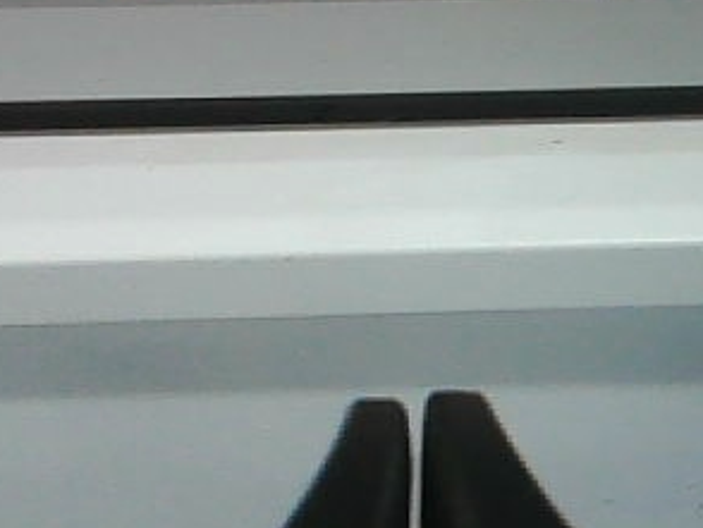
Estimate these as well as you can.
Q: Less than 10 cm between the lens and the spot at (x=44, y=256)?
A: no
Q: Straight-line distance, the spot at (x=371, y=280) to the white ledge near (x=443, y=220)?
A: 2.4 cm
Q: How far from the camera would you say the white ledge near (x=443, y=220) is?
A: 29.8 cm
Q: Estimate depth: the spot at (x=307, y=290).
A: 29.8 cm
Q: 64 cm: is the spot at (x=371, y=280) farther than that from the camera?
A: no
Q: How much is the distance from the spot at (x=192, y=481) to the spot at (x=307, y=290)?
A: 7.4 cm
